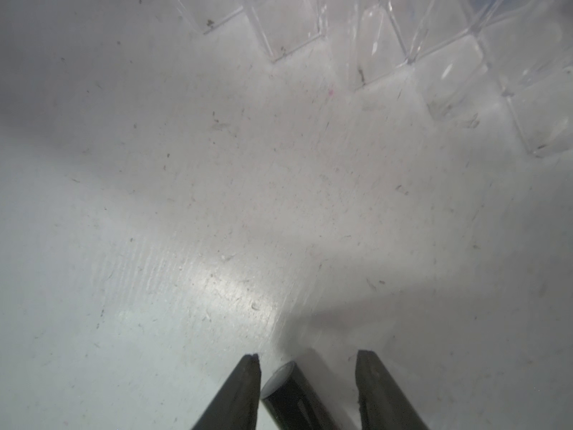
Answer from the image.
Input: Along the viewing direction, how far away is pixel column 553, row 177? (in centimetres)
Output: 9.4
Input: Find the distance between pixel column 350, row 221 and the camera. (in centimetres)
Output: 10.8
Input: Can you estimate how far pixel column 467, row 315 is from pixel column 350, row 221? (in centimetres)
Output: 6.1
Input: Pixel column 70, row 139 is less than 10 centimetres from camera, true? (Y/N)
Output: N
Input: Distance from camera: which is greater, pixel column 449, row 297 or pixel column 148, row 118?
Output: pixel column 148, row 118
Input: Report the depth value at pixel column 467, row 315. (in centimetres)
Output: 9.8
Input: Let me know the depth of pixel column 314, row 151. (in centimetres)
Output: 11.2
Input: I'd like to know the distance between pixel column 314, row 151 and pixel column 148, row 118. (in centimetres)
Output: 9.0
